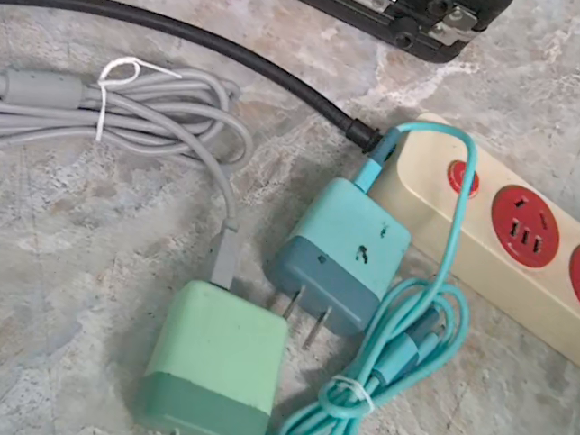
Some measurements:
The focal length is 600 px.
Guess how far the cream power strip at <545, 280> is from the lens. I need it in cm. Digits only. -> 27.4
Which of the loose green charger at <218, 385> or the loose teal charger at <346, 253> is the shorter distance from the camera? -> loose green charger
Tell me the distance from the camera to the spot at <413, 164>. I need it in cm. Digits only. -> 26.9
